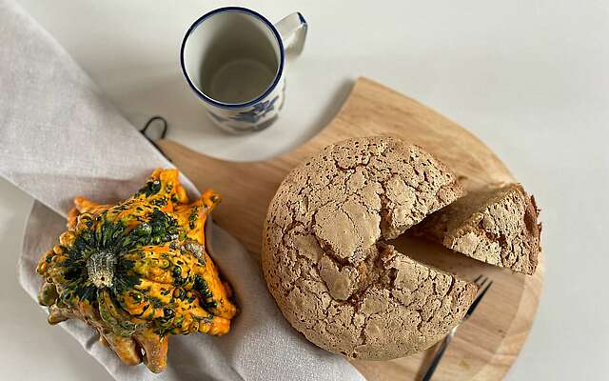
1. Assess if the ceramic mug at (x=241, y=65) is at a larger distance from the camera than the cake slice at (x=490, y=228). Answer yes or no.
yes
2. Please report the distance between the lens and the round cake at (x=355, y=250).
roughly 59.2 centimeters
3. From the camera's point of view, is the mug handle at (x=292, y=33) or the decorative gourd at (x=138, y=271) farther away?
the mug handle
4. which of point (x=105, y=278) and the mug rim at (x=276, y=74) does the camera see from farther away
the mug rim at (x=276, y=74)
5. Range to point (x=227, y=16)?
roughly 66.0 centimeters
6. Which one is more in the foreground, point (x=306, y=203) or point (x=166, y=63)?
point (x=306, y=203)
7. Please estimate how far the mug rim at (x=276, y=74) lies from the round cake at (x=355, y=250).
roughly 17.7 centimeters
